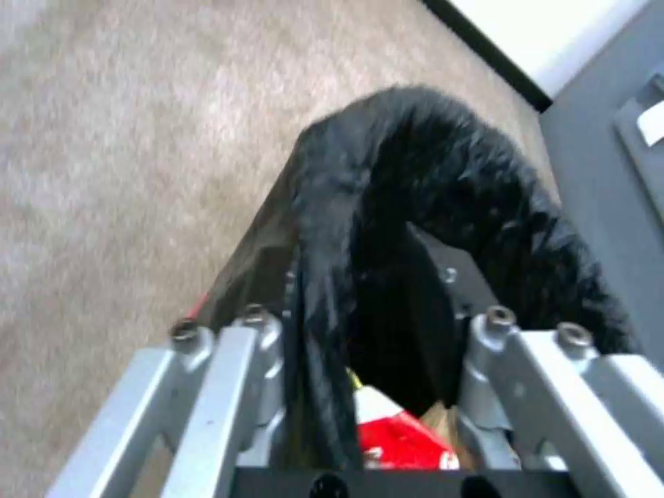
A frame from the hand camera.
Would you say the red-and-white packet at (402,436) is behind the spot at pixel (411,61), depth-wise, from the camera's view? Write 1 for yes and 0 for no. 0
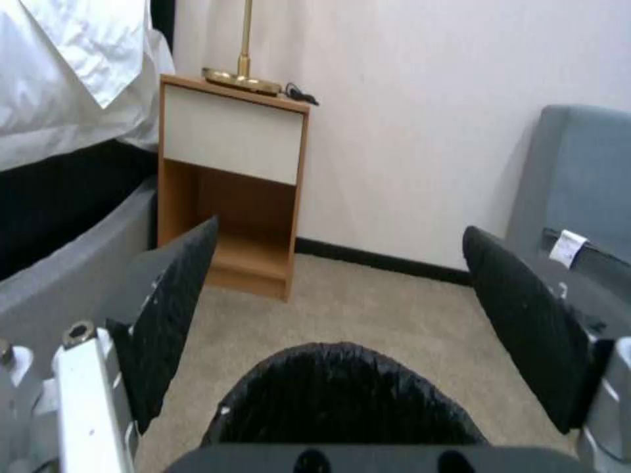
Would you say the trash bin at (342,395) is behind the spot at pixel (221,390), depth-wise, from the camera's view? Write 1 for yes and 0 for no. 0
